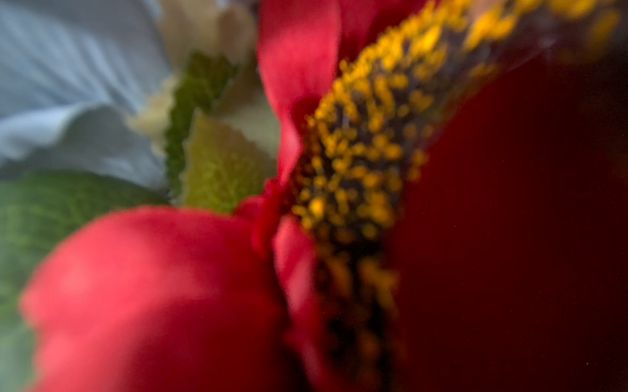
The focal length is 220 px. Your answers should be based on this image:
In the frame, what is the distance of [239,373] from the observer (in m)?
0.05

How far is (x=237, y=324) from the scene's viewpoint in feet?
0.17

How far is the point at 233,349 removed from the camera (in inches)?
1.98

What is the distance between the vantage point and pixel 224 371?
47 mm

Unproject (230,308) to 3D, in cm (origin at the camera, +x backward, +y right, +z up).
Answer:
(-5.4, -1.7, -2.7)

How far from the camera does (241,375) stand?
0.159 ft

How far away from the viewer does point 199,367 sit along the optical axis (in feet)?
0.15

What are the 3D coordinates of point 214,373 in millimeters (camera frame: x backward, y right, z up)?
(-47, -18, -36)

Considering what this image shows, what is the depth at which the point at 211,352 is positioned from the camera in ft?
0.16

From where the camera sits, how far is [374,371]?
5.4 cm

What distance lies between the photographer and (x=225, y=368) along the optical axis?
1.88 inches
